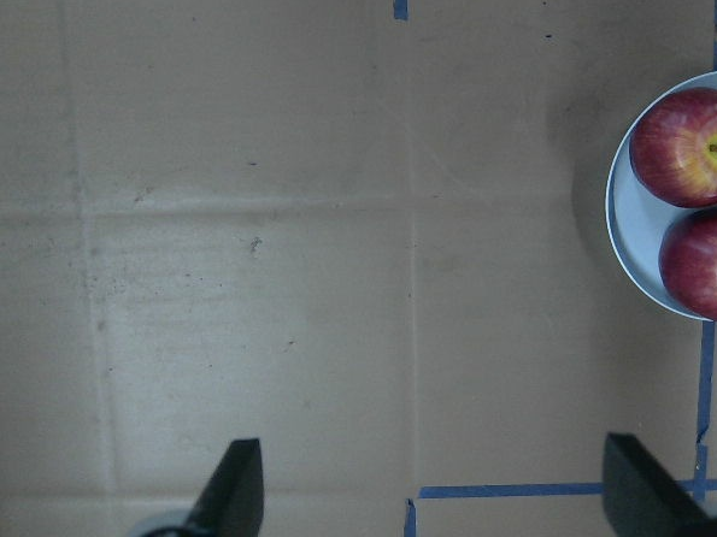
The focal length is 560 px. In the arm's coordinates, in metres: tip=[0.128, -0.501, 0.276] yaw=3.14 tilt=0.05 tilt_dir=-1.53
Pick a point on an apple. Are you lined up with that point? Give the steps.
Apple: pixel (697, 145)
Spot straight below the gripper: (405, 302)
Error right in the picture ≈ 0.182 m
Error up in the picture ≈ 0.106 m
Picture right, in the arm's axes = (cos(yaw), sin(yaw)) = (cos(3.14), sin(3.14)) = (-1.000, 0.002)
Picture up, in the arm's axes = (-sin(yaw), cos(yaw)) = (-0.002, -1.000)
Move = error right × picture right + error up × picture up = 0.182 × (-1.000, 0.002) + 0.106 × (-0.002, -1.000) = (-0.182, -0.106) m
Target = tip + move = (0.128, -0.501) + (-0.182, -0.106) = (-0.054, -0.607) m
Length of the move = √((-0.182)² + (-0.106)²) = 0.211 m
Lined up (within 0.02 m)? 0.211 ≥ 0.02, so no
